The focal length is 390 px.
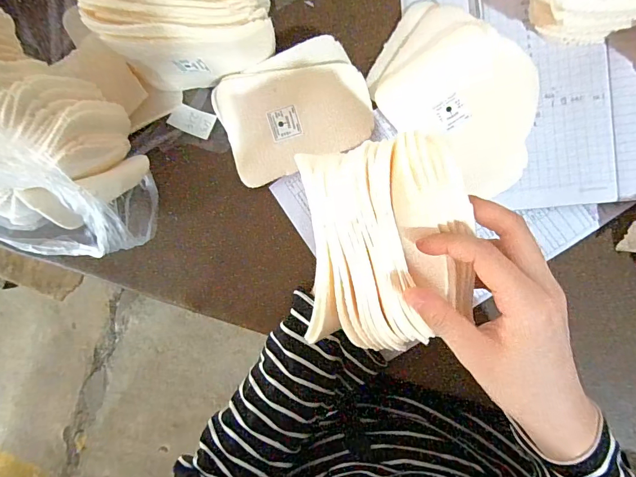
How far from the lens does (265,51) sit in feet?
1.14

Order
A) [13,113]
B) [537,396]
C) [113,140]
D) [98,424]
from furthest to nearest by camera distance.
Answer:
[98,424] → [113,140] → [13,113] → [537,396]

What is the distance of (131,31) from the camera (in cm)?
29.6

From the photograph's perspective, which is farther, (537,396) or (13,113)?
(13,113)

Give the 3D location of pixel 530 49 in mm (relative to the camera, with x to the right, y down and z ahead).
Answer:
(196, -174, 355)

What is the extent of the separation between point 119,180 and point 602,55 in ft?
1.48

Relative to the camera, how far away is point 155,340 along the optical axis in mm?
1150

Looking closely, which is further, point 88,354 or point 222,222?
point 88,354

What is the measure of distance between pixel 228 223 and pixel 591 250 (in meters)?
0.35

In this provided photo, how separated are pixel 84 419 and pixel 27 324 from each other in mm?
344

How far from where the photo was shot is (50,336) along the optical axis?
3.910 feet

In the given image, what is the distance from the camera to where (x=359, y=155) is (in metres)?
0.24

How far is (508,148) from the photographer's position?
34.8 cm

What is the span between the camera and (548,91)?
1.157 ft

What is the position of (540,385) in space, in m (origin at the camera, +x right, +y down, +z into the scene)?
(0.134, 0.088, 0.232)

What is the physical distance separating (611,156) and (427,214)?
216mm

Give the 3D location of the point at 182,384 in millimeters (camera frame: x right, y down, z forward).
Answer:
(-411, 442, 1167)

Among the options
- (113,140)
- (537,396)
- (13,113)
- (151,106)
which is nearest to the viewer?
(537,396)

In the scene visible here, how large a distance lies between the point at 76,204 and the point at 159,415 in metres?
1.08

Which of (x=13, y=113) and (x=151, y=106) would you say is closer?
(x=13, y=113)

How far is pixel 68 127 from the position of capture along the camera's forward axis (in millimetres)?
309

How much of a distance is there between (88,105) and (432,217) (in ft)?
0.96

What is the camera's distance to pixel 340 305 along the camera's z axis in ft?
0.87
